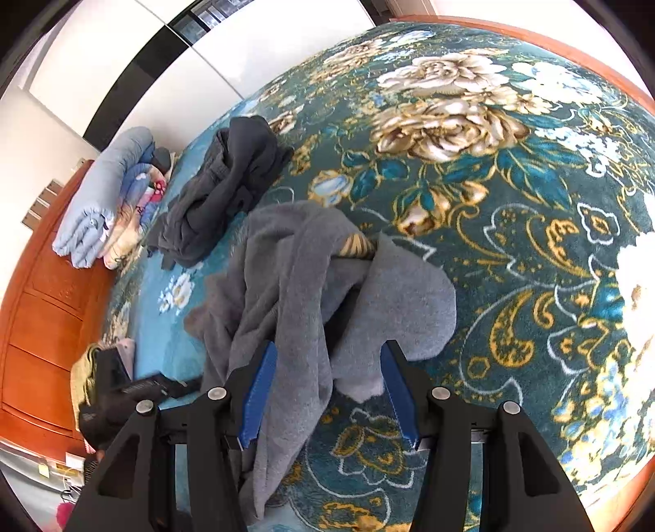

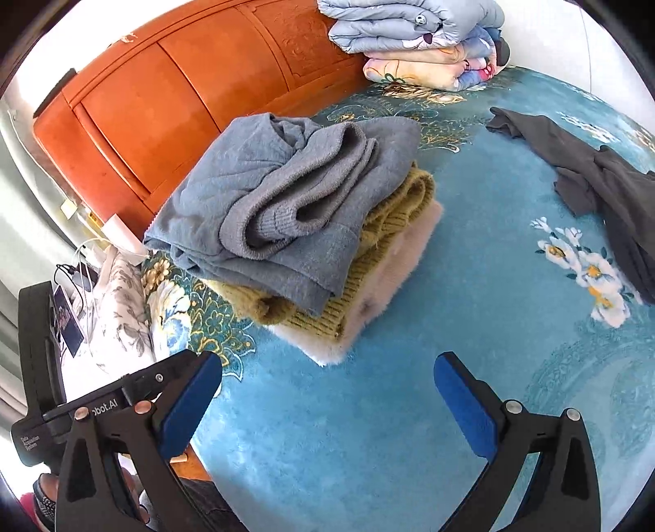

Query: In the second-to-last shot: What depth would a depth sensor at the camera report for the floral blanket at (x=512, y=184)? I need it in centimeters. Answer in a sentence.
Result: In camera coordinates, the floral blanket at (x=512, y=184) has a depth of 19 cm.
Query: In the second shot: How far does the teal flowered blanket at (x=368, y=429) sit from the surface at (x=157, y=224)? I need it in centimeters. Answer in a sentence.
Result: From the surface at (x=157, y=224) to the teal flowered blanket at (x=368, y=429) it is 32 cm.
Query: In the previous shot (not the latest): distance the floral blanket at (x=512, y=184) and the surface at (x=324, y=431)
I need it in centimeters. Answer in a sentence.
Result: The distance of the floral blanket at (x=512, y=184) from the surface at (x=324, y=431) is about 30 cm.
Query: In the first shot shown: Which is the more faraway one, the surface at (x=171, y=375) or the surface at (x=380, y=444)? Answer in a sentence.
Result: Comparing the surface at (x=171, y=375) with the surface at (x=380, y=444), the object at greater depth is the surface at (x=171, y=375).
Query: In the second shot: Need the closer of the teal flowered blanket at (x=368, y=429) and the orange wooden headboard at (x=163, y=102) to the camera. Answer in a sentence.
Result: Between the teal flowered blanket at (x=368, y=429) and the orange wooden headboard at (x=163, y=102), the lens is nearest to the teal flowered blanket.
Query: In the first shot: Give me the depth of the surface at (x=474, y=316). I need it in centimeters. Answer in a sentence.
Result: The estimated depth of the surface at (x=474, y=316) from the camera is 17 cm.
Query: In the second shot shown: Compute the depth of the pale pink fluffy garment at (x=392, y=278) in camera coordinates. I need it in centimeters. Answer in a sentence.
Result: The range from the camera to the pale pink fluffy garment at (x=392, y=278) is 22 cm.
